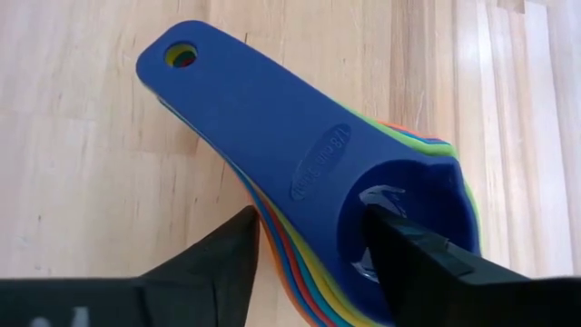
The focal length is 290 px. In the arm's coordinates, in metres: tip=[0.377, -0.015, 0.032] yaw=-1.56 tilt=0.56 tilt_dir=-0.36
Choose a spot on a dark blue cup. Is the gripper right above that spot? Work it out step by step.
Dark blue cup: pixel (299, 163)
Spot straight below the gripper: (315, 215)
Error right in the picture ≈ -0.014 m
Error up in the picture ≈ 0.014 m
Picture right, in the arm's axes = (cos(yaw), sin(yaw)) = (cos(-1.56), sin(-1.56)) = (0.011, -1.000)
Picture up, in the arm's axes = (-sin(yaw), cos(yaw)) = (1.000, 0.011)
Move = error right · picture right + error up · picture up = -0.014 · (0.011, -1.000) + 0.014 · (1.000, 0.011) = (0.014, 0.014) m
Target = tip + move = (0.377, -0.015) + (0.014, 0.014) = (0.391, -0.001) m
Length of the move = √(0.014² + 0.014²) = 0.01980 m
Lined up (within 0.02 m)? 0.01980 < 0.02, so yes
